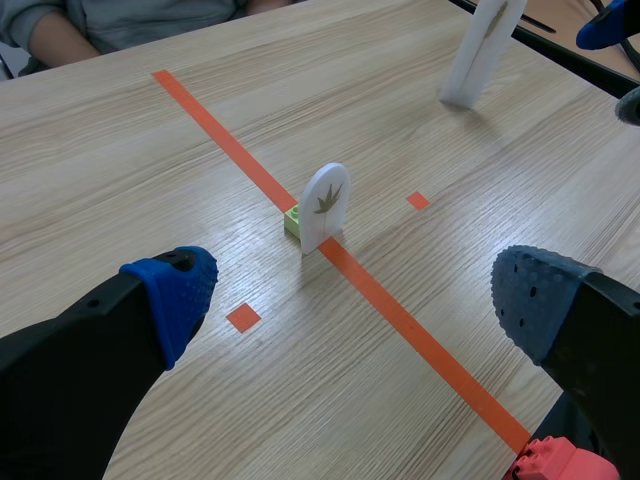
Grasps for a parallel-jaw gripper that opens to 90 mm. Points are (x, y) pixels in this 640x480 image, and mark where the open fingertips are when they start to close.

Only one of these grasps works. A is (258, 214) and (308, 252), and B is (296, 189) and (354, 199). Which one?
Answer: B

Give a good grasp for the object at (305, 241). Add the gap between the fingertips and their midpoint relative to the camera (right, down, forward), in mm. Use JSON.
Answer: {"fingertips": [[290, 216], [354, 180]], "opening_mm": 67, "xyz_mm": [0, -40, 312]}

